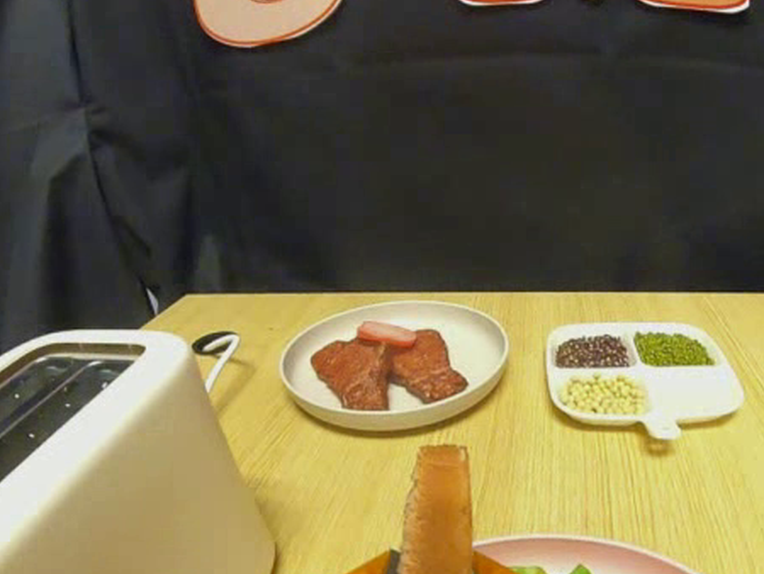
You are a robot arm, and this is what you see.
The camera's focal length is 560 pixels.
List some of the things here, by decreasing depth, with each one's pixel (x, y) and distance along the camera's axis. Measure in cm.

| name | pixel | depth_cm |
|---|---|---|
| white divided plate | [477, 343] | 55.2 |
| brown meat piece | [425, 369] | 49.3 |
| brown meat piece | [357, 372] | 47.4 |
| white divided plate | [678, 394] | 43.4 |

